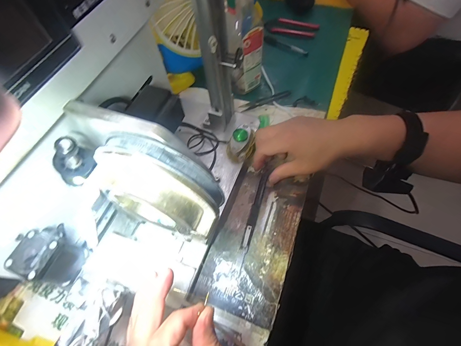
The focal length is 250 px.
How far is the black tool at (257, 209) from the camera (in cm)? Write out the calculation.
Edge pixels: (266, 169), (244, 249)
Physical size across the line of sight ≈ 12.4 cm
Size in pixels = √((266 − 244)² + (249 − 169)²) = 83 px
Distance from the camera = focal length × physical size / size in pixels = 250 × 12.4 / 83 = 37.3 cm
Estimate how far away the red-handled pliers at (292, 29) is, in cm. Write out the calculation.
Edge pixels: (265, 22), (318, 31)
Physical size across the line of sight ≈ 12.5 cm
Size in pixels = √((318 − 265)² + (31 − 22)²) = 54 px
Distance from the camera = focal length × physical size / size in pixels = 250 × 12.5 / 54 = 57.9 cm
